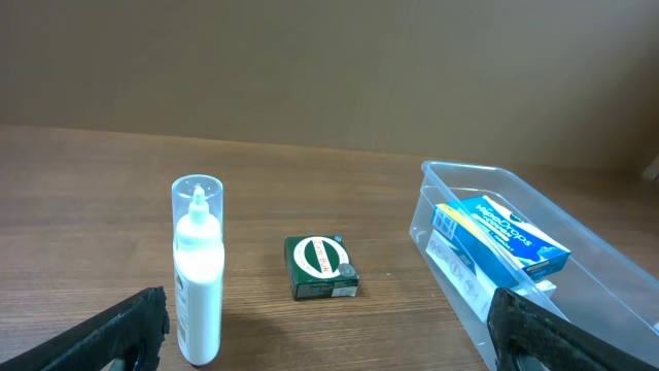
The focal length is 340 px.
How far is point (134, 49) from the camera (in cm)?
49.2
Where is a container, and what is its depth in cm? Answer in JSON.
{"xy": [452, 270], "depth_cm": 34.2}
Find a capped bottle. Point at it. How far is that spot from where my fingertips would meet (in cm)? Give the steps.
Where the fingertips would meet: pixel (328, 304), depth ≈ 9.5 cm
Capped bottle: pixel (198, 273), depth ≈ 20.0 cm
Forward = object depth - fingertip depth = 20.0 - 9.5 = 10.5 cm
Right of the fingertips ≈ -7.9 cm
Down from the fingertips ≈ 1.9 cm
Straight-line distance = √(forward² + right² + down²) = √(10.5² + (-7.9)² + 1.9²) = 13.3 cm
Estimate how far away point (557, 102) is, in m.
0.67
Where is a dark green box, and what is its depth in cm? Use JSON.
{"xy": [321, 267], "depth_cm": 32.3}
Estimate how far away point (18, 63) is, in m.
0.48
